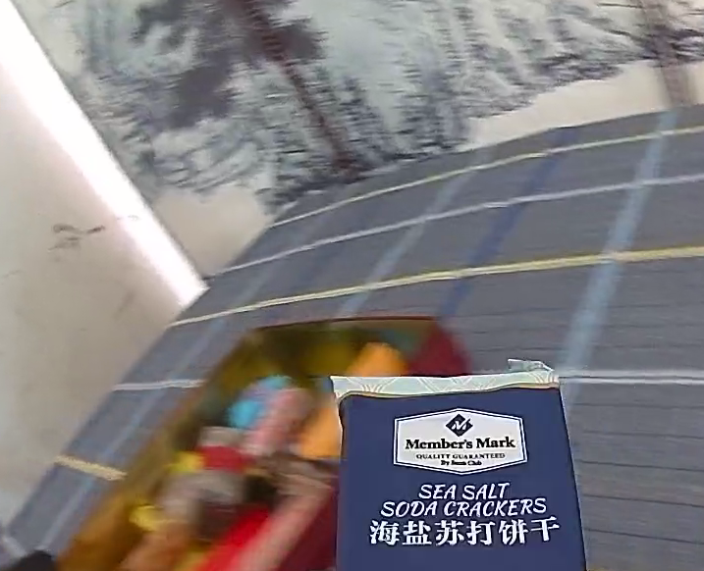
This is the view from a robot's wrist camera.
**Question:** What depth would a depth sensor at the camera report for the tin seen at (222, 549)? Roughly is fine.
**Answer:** About 29 centimeters

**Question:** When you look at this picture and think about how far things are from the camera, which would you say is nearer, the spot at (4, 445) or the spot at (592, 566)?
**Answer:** The spot at (592, 566)

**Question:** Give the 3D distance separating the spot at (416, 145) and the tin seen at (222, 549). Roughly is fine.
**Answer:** About 70 centimeters

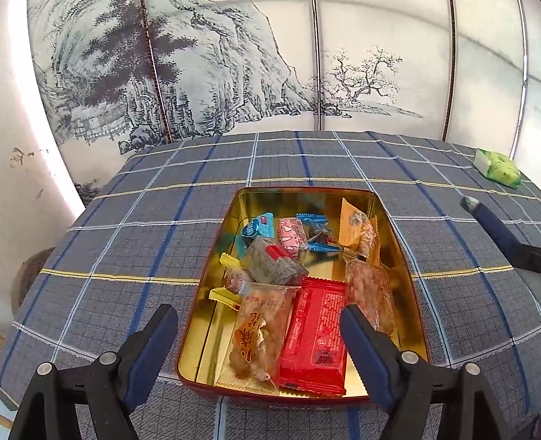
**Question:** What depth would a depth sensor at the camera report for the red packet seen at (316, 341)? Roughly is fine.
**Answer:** About 18 centimeters

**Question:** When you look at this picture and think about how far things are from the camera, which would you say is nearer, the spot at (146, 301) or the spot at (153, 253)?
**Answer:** The spot at (146, 301)

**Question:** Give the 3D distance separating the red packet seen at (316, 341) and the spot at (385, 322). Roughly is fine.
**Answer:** About 6 centimeters

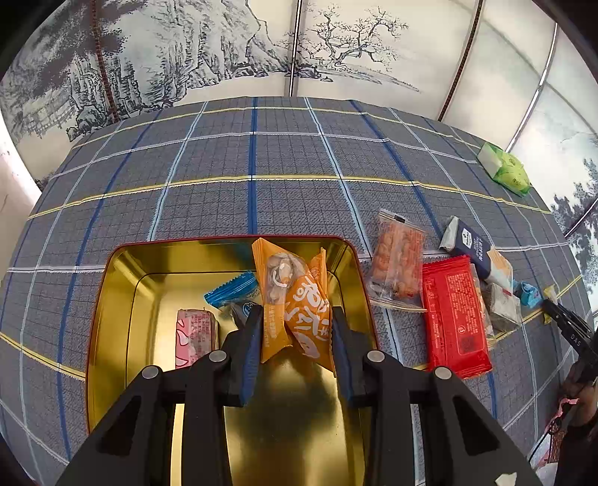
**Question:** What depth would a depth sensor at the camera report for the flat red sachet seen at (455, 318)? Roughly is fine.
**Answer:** About 16 centimeters

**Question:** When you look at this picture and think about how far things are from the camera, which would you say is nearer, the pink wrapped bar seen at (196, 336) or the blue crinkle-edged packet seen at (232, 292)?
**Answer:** The pink wrapped bar

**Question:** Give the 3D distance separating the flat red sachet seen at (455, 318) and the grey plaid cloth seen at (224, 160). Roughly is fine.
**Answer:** About 30 centimeters

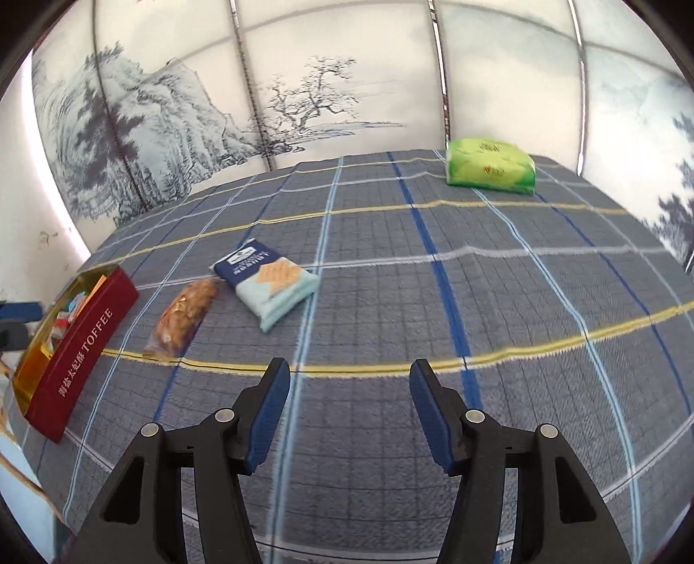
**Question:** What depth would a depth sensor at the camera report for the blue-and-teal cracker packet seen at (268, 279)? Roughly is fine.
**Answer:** About 22 centimeters

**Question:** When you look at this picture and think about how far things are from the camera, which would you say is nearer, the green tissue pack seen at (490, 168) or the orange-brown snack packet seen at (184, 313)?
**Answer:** The orange-brown snack packet

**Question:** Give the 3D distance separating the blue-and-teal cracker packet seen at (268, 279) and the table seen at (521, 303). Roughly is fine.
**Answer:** About 21 centimeters

